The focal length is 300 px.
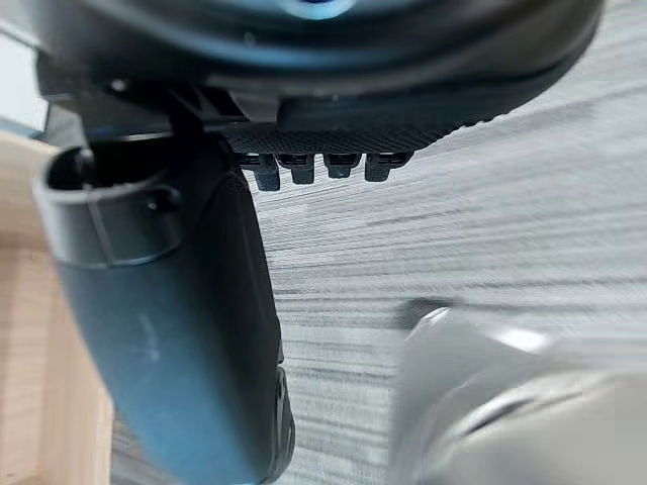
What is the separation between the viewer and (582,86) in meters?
0.475

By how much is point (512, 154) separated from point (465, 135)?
84mm

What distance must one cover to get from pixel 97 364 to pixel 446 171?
58.1 centimetres

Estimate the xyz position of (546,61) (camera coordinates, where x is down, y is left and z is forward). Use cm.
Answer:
(-3.7, -4.3, 6.1)

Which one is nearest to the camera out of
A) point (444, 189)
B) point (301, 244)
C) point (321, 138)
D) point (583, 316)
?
point (321, 138)

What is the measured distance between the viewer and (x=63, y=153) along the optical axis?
51 millimetres

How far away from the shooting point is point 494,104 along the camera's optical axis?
2.68 inches

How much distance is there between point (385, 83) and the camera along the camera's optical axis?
0.056 m

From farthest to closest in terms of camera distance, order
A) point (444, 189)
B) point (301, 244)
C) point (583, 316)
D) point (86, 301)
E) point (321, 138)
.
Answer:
1. point (301, 244)
2. point (444, 189)
3. point (583, 316)
4. point (321, 138)
5. point (86, 301)

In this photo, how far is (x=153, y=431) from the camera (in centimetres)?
6.4

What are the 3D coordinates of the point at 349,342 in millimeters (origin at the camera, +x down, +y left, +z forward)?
(190, -39, 599)

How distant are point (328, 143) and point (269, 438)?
0.078 meters

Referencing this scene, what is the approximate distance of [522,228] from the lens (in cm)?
49.0

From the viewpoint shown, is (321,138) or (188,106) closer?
(188,106)

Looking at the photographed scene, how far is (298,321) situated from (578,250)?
0.509 meters

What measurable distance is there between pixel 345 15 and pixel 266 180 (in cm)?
10.1

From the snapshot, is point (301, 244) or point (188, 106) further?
point (301, 244)

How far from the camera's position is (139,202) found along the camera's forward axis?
44mm

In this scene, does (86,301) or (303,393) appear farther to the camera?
(303,393)

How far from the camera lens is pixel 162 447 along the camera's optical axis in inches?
2.62

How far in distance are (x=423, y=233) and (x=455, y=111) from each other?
512 mm

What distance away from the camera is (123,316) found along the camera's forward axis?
5.0cm

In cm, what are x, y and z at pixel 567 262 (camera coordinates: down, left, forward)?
(2.5, -35.6, 45.7)
